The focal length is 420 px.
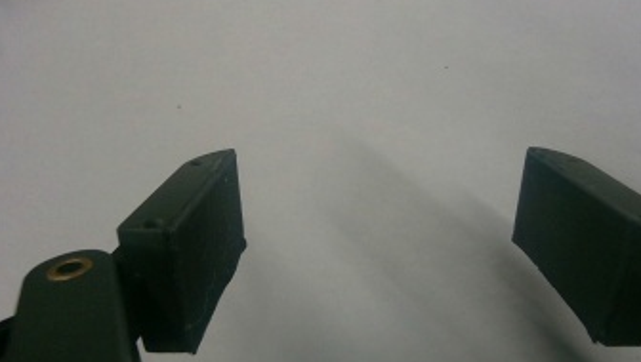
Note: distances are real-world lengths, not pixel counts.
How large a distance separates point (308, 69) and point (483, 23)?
68 mm

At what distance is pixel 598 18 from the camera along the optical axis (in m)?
0.13

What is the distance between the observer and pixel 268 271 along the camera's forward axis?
5.36 inches

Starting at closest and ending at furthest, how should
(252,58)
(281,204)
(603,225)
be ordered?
(603,225) < (281,204) < (252,58)

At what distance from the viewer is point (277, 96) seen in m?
0.17

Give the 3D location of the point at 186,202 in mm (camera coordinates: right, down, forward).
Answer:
(-24, 4, 77)

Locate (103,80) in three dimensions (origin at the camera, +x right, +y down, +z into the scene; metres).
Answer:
(-0.104, -0.048, 0.207)

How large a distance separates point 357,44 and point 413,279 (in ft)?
0.31

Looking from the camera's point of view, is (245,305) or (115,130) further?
(115,130)

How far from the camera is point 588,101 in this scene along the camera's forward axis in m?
0.12

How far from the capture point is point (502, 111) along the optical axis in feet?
0.43

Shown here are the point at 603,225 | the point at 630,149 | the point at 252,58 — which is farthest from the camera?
the point at 252,58

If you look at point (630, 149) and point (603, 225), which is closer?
point (603, 225)

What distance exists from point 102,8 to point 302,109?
0.497 ft

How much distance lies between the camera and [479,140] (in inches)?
5.11

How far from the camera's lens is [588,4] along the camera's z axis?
0.443 feet

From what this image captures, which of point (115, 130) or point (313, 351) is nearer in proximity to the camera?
point (313, 351)

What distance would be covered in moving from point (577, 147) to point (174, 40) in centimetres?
17.7

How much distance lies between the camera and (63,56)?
22.8 centimetres

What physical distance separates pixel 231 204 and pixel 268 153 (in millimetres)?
61

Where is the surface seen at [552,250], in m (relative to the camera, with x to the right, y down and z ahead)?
(0.049, 0.015, 0.084)

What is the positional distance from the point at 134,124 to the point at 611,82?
183 millimetres

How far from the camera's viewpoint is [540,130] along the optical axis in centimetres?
12.4
